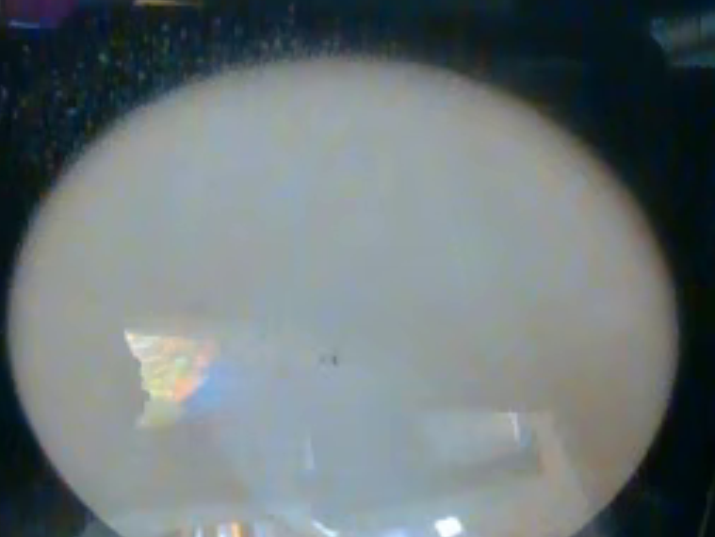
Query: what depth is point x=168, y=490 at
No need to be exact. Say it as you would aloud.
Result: Eighty-five millimetres.
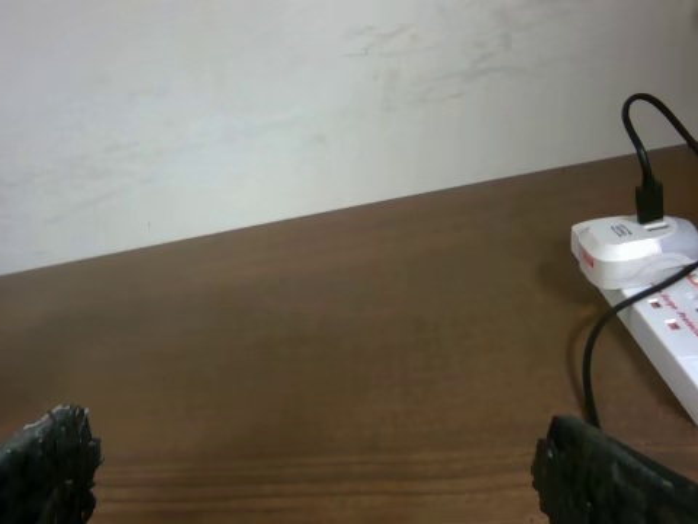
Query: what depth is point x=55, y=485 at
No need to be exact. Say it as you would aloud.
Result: Eighty millimetres.
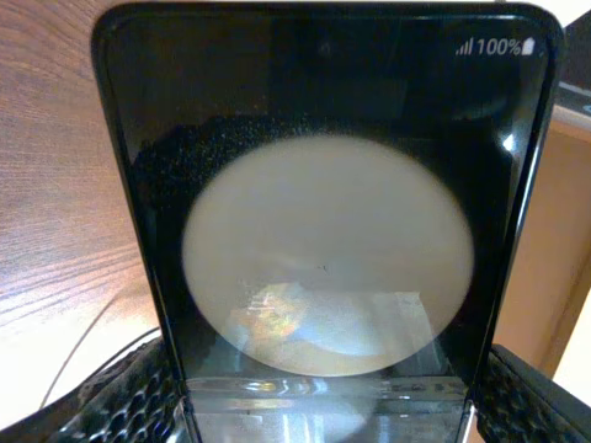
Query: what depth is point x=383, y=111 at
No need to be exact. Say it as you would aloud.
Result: Sixty-five millimetres.
